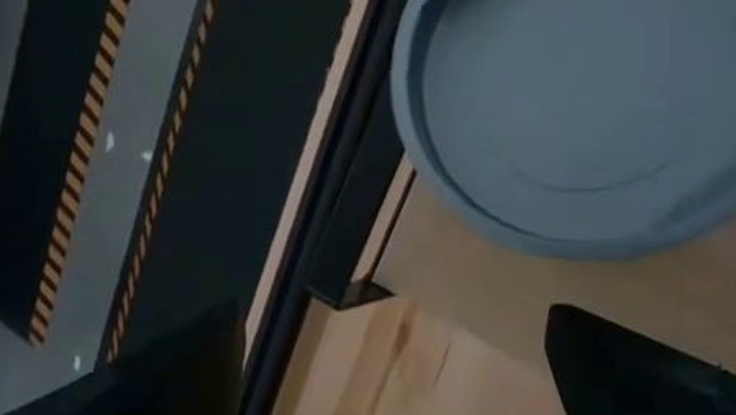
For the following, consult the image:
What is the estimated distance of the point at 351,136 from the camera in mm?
313

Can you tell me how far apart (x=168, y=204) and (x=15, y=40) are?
0.921 m

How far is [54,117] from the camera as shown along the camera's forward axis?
172.1cm

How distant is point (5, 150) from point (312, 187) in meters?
1.945

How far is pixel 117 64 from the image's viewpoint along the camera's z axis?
162.0 centimetres

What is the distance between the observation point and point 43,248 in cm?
171.9

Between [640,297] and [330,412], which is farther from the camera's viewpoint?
[330,412]

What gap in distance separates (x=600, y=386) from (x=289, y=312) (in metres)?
0.256

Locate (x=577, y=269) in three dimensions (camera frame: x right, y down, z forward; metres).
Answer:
(0.053, 0.016, 0.134)

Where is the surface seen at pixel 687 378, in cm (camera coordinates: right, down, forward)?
(4.4, 2.4, 7.2)

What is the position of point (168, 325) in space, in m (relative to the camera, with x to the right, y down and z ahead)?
(-0.565, 0.334, 1.469)

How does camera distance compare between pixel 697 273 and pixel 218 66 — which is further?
pixel 218 66

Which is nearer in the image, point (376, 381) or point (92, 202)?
point (376, 381)

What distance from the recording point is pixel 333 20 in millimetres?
1280

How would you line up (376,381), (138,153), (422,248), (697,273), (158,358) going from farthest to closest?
(138,153) > (376,381) > (422,248) > (697,273) > (158,358)

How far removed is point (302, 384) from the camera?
33.4cm

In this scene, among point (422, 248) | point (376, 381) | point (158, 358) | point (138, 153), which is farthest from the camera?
point (138, 153)

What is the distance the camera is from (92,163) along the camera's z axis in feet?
5.373

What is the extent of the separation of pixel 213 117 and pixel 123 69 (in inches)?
15.93

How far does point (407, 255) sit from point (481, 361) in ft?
0.526

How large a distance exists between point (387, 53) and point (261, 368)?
0.205m

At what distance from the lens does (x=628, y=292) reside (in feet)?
0.424

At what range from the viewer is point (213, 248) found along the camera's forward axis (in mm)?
1404
